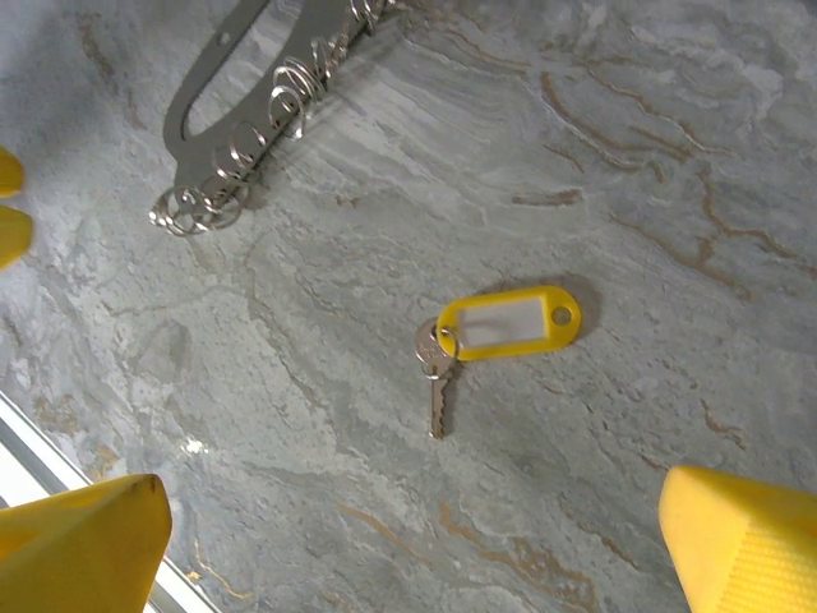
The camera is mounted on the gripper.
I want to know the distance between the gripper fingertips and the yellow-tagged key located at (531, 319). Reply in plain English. roughly 90 mm
